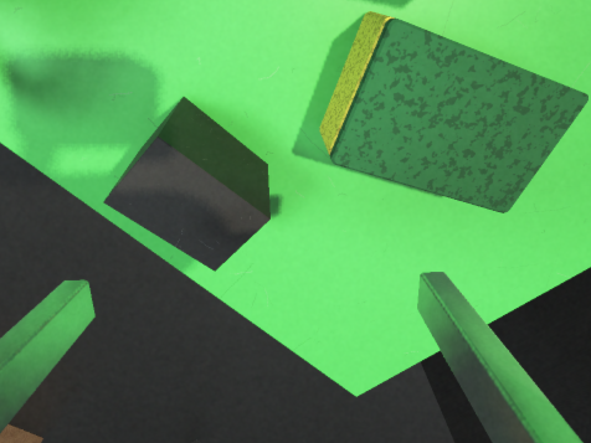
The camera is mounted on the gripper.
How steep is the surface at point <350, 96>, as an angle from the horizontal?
about 89°
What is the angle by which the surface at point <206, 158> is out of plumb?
about 0°
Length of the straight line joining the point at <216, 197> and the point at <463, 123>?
about 4 inches
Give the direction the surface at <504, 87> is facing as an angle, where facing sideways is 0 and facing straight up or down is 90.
about 90°
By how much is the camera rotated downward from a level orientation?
about 56°
